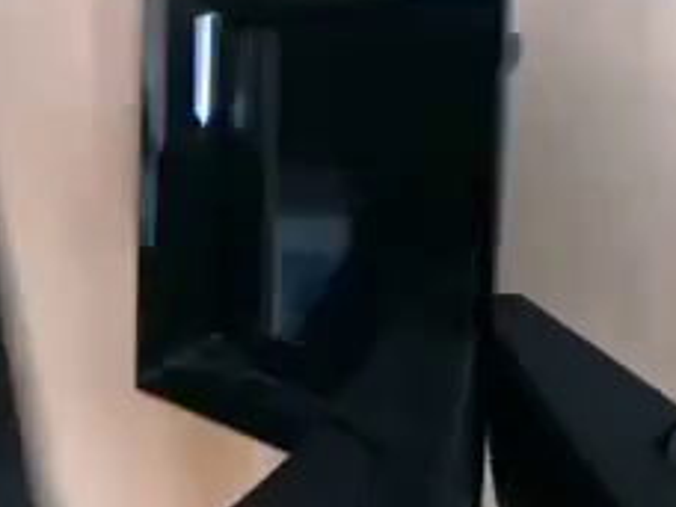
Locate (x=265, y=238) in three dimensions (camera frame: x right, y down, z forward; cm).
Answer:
(-1.0, -0.2, 13.3)

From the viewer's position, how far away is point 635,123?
11.9cm

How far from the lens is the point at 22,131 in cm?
17.6

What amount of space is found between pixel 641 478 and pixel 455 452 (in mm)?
14

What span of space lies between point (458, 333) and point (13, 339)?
0.390 feet

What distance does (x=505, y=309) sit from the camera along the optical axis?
9.9 cm

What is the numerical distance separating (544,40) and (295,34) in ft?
0.108

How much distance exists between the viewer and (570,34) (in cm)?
12.0

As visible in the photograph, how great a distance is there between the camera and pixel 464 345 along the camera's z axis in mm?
91

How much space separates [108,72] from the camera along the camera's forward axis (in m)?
0.162

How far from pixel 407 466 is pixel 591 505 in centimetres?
1.3

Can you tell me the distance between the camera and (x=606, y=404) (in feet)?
0.251

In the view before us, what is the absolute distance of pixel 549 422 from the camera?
76mm

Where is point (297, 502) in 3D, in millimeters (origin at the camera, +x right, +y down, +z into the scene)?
(-2, 16, 64)

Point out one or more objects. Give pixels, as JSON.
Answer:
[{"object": "square black mini plate", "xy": [321, 164]}]
